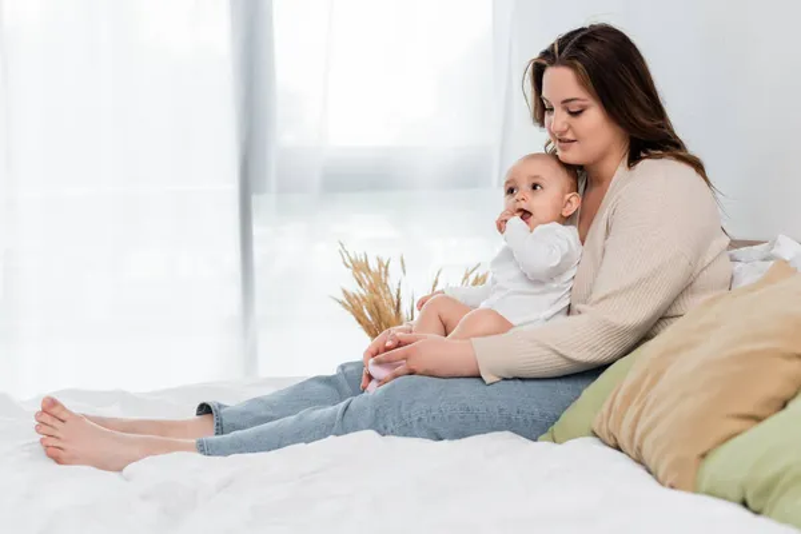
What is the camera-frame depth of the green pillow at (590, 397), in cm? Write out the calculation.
Edge pixels: (645, 345), (554, 443)
Real span parallel to the image plane ≈ 22.2 cm
Span in the image = √((645 − 554)² + (443 − 345)²) = 134 px
Focal length ≈ 1080 px
Depth = focal length × real span / span in the image = 1080 × 22.2 / 134 = 178.9 cm
